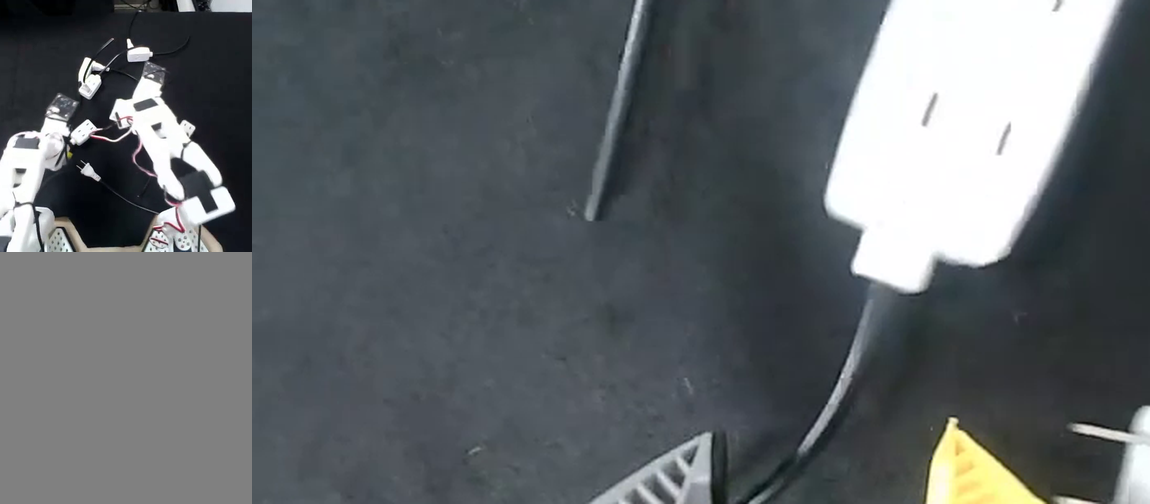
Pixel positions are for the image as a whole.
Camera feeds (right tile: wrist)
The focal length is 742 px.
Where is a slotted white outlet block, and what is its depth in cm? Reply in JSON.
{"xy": [980, 99], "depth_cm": 11.2}
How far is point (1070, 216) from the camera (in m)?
0.132
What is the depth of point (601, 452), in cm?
14.7
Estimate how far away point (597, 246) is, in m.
0.141
